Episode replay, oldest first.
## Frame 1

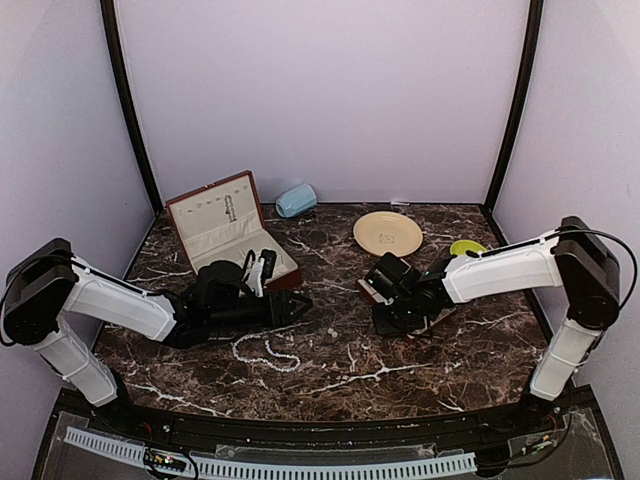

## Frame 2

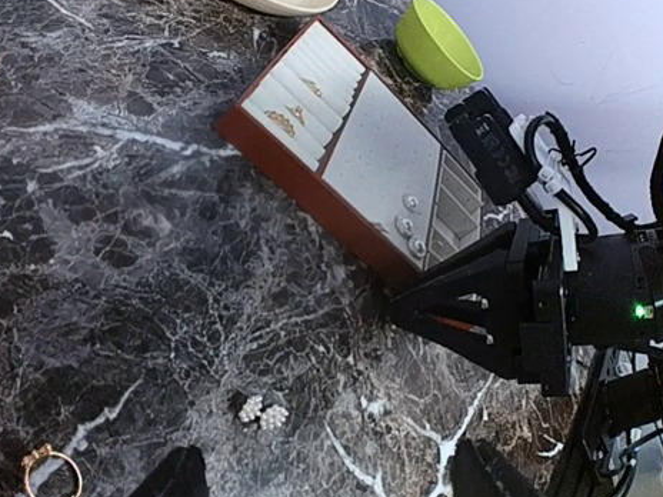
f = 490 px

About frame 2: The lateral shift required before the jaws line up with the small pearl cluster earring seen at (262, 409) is 29 millimeters to the left.
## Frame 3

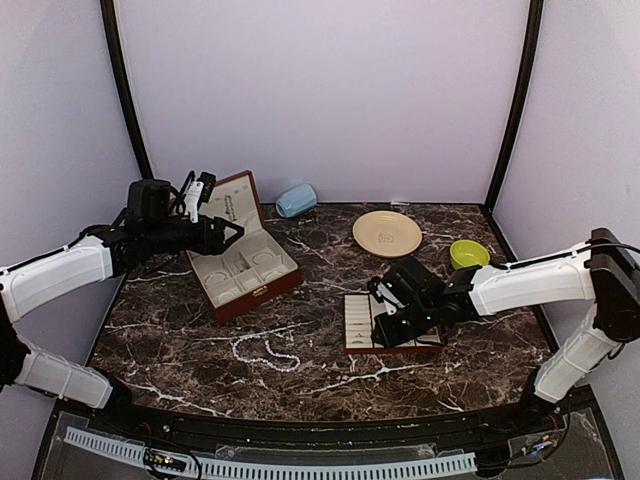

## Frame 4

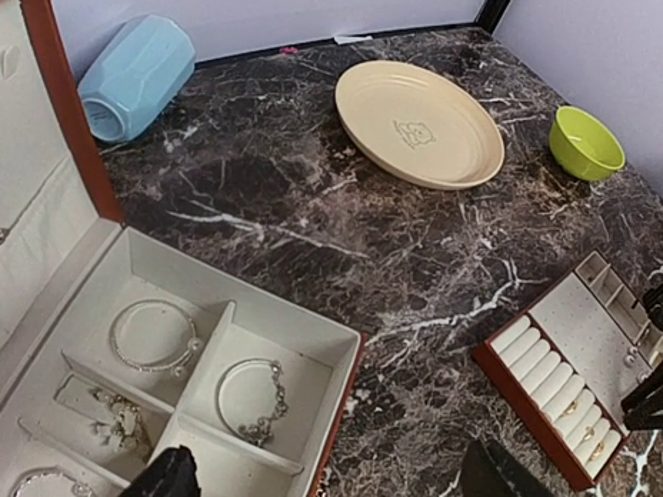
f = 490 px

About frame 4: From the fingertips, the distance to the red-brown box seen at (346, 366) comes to 202 millimeters.
